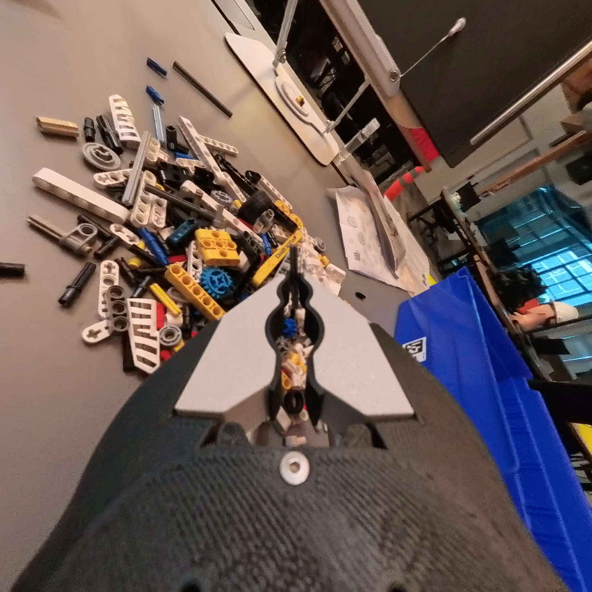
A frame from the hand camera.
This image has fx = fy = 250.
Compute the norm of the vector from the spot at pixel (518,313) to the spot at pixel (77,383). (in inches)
117.2 inches

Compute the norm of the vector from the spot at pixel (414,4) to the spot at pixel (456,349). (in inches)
15.1 inches

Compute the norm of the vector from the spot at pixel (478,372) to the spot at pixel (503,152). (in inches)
270.7 inches

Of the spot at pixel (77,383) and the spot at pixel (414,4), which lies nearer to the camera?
The spot at pixel (77,383)

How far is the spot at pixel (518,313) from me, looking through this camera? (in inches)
87.7 inches

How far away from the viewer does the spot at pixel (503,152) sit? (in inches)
195.2 inches

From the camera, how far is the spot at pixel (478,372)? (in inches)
7.8 inches

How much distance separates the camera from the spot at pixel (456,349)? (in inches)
9.2 inches

